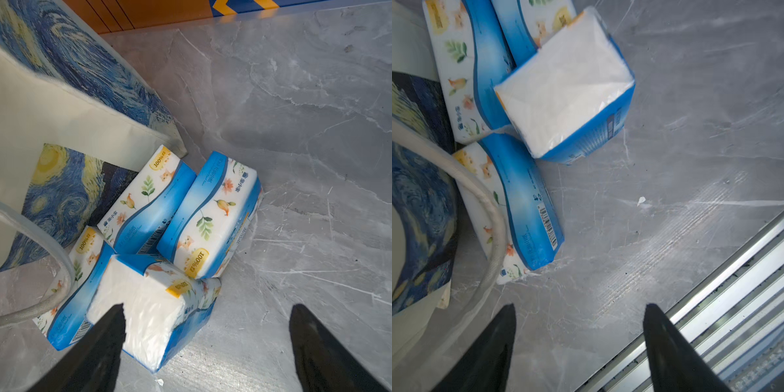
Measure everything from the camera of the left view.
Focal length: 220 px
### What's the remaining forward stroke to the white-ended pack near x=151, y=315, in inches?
2.6

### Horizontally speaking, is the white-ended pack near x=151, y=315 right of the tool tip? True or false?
false

